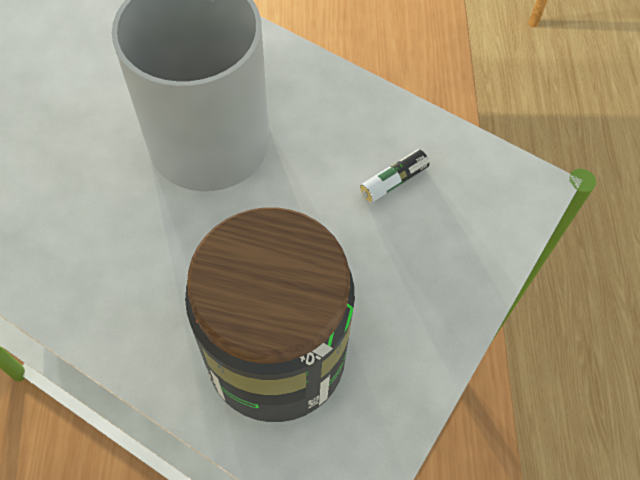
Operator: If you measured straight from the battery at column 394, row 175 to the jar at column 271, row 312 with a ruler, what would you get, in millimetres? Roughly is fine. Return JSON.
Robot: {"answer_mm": 190}
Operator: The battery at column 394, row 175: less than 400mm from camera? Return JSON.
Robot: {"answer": false}
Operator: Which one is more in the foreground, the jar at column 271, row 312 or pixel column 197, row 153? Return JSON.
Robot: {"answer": "jar at column 271, row 312"}
